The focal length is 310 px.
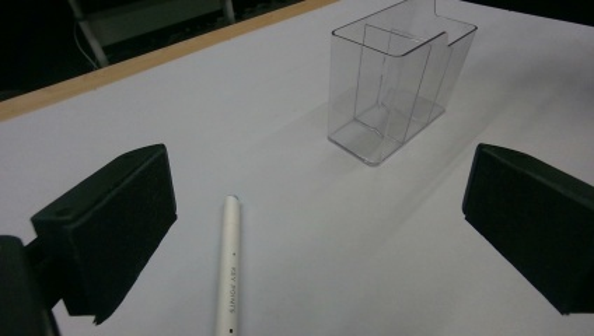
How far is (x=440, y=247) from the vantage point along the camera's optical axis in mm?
214

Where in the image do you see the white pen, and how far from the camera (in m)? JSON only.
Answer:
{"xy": [230, 266], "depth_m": 0.200}

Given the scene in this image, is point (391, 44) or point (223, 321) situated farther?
point (391, 44)

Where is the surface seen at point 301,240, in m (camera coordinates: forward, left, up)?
(0.224, -0.003, -0.053)

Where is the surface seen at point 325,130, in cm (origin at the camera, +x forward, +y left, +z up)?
(31.3, -2.9, 3.8)

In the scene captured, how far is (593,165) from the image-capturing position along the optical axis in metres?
0.262

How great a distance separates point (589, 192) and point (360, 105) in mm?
192

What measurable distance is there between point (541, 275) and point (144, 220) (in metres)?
0.093

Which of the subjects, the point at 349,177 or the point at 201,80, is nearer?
the point at 349,177

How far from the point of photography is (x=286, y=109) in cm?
34.1

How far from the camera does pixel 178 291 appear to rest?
20.0 centimetres

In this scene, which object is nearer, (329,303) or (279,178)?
(329,303)

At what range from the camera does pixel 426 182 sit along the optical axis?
257 millimetres

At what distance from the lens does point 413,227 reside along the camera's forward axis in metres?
0.227

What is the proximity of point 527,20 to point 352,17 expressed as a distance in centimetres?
28.3

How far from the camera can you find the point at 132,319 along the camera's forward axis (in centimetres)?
18.8

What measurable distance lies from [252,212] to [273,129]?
0.106m

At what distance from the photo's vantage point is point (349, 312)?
186mm
